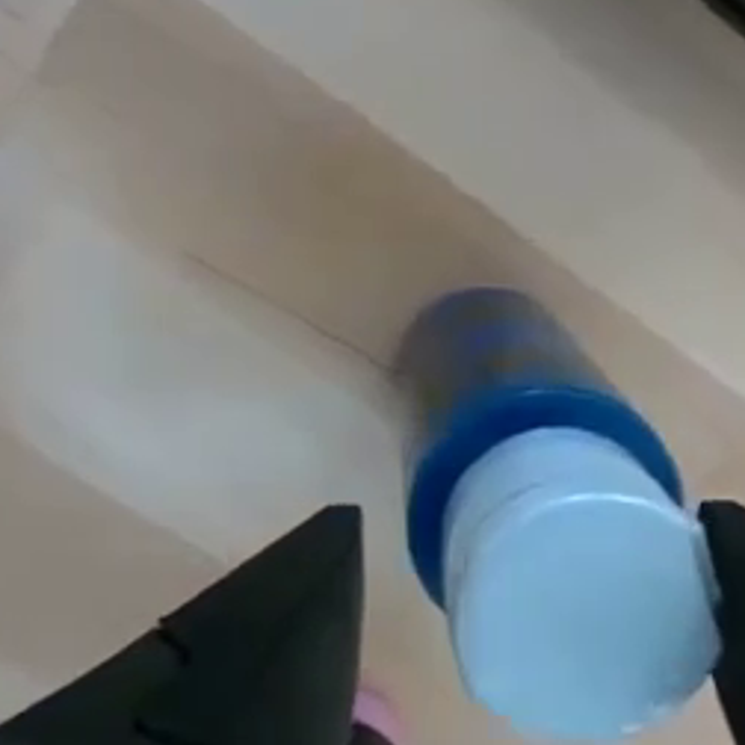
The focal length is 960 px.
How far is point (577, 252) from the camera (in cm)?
18.3
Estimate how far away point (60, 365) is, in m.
0.18
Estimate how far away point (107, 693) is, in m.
0.06
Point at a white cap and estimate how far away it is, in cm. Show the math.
Location: (577, 575)
Opposite edges: (444, 585), (713, 585)
Span in the image = 713 − 444 = 269 px
Physical span ≈ 2.6 cm
Distance from the camera = focal length × physical span / span in the image = 960 × 2.6 / 269 = 9.3 cm
